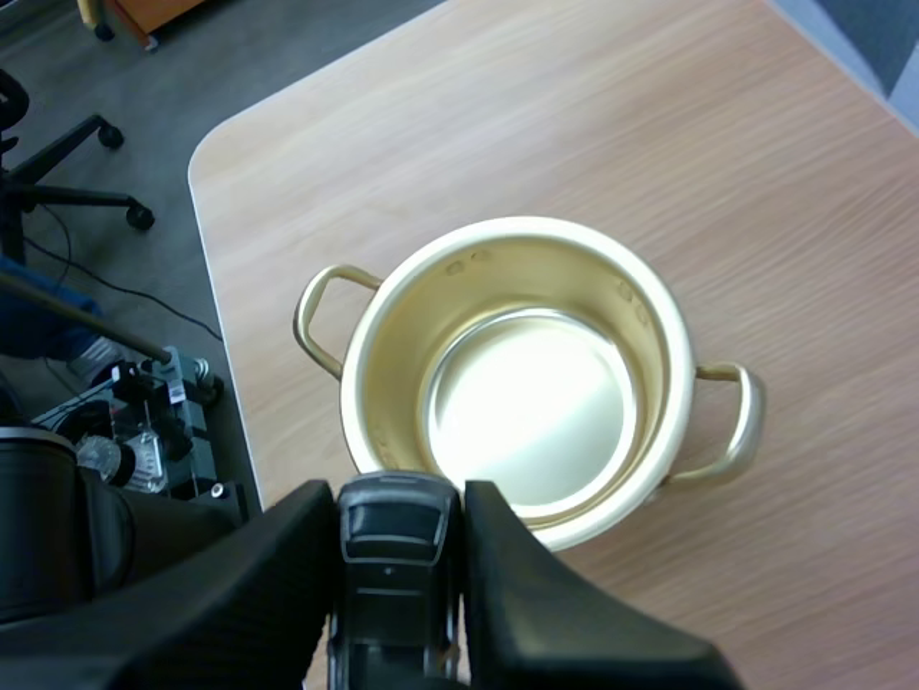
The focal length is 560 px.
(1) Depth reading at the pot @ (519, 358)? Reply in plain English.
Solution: From the viewpoint of this photo, the pot @ (519, 358) is 320mm away.
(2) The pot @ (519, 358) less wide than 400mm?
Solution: Yes
